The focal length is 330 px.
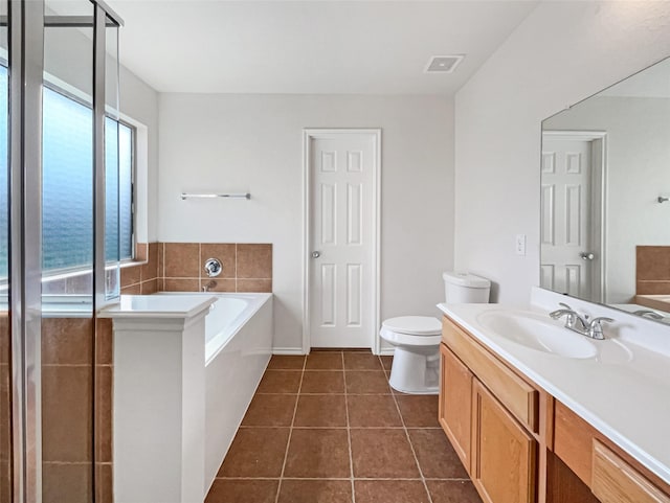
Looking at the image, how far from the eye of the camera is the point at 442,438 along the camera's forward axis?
187 centimetres

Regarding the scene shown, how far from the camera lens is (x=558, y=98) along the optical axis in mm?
1604

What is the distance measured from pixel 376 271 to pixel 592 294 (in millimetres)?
1787

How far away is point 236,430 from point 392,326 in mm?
1198

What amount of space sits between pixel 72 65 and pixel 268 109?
210 cm

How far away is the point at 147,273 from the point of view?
290cm

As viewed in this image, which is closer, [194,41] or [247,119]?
[194,41]

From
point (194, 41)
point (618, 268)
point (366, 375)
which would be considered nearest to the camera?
point (618, 268)

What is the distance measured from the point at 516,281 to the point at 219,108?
110 inches

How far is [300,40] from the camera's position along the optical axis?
2.11 m

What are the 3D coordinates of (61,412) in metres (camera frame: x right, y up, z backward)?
(-0.81, -0.48, -0.98)

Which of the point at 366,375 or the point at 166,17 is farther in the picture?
the point at 366,375

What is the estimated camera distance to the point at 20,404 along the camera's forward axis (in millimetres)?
871

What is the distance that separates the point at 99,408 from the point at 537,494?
1373mm

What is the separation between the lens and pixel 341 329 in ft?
10.4

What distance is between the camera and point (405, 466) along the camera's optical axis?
1643 millimetres

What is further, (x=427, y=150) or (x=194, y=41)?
(x=427, y=150)

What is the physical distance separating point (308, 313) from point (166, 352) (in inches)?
79.6

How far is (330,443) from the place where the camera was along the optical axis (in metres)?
1.81

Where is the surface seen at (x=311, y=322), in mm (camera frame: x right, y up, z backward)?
(-224, -677, -3158)

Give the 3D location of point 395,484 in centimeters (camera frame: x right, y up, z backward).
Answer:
(28, -108, -153)

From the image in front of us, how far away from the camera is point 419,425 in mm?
1995

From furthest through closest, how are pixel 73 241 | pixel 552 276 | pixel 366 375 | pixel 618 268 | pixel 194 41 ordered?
pixel 366 375, pixel 194 41, pixel 552 276, pixel 618 268, pixel 73 241
